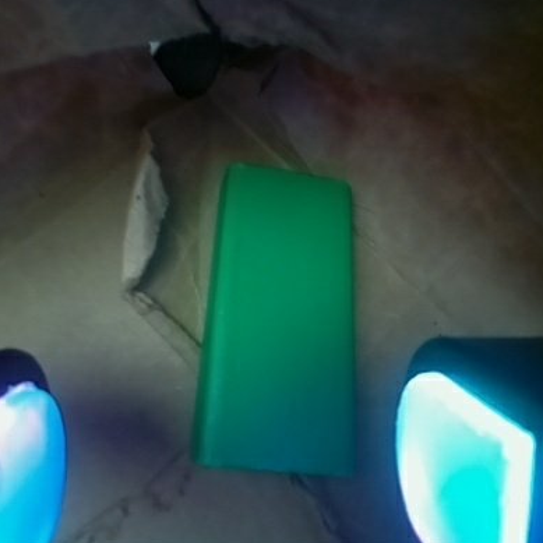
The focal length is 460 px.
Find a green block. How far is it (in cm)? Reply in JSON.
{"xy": [275, 394], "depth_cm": 8.6}
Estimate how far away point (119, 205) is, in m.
0.117
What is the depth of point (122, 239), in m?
0.114
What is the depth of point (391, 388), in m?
0.104
